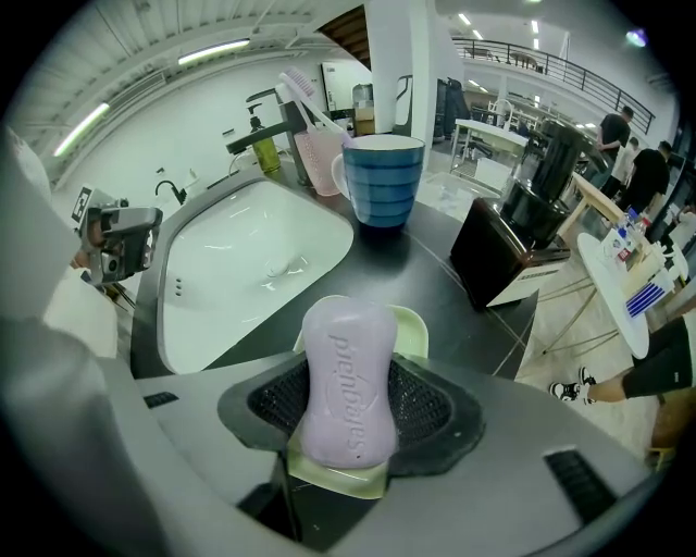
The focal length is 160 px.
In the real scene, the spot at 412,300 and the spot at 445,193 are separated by 163.6 centimetres, point to point.
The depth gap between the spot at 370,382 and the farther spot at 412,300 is 5.7 centimetres.
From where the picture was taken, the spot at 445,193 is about 132.1 centimetres away.
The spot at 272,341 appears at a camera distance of 12.3 centimetres.
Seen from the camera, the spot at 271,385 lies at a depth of 6.0 centimetres.
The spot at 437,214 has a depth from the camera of 19.6 centimetres.
